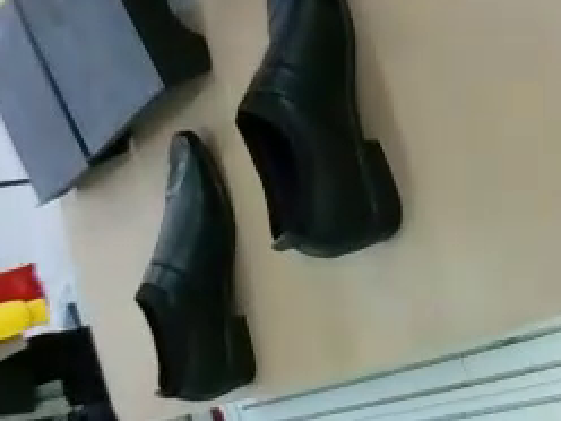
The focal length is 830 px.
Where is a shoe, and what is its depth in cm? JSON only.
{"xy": [329, 186], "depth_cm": 59.1}
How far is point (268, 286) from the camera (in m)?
0.796
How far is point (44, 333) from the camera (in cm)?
216.9
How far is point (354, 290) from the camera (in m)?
0.697
